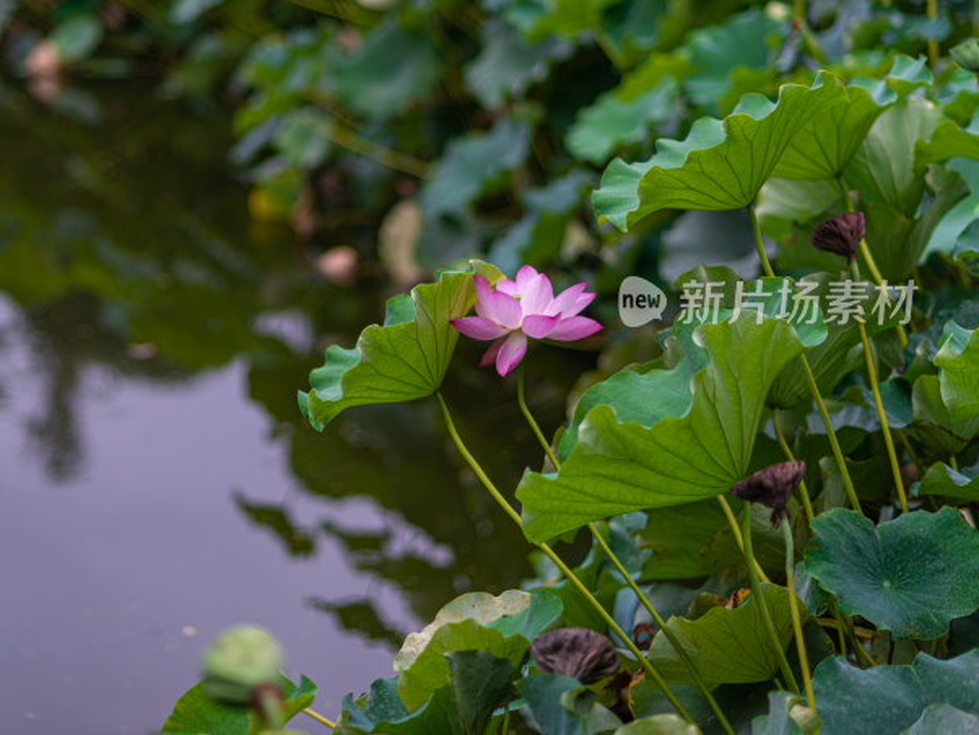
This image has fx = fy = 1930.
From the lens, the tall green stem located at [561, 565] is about 2.40 meters away.
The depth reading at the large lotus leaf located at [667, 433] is 2.20 meters.
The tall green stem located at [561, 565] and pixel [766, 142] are 0.60 meters apart.
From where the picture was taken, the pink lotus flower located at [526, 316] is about 2.41 meters away.
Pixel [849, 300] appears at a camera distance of 2.64 meters.
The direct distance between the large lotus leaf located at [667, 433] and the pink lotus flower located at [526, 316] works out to 0.29 meters.
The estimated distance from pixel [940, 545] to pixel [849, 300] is 0.41 meters.
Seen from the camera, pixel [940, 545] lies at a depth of 2.37 meters.
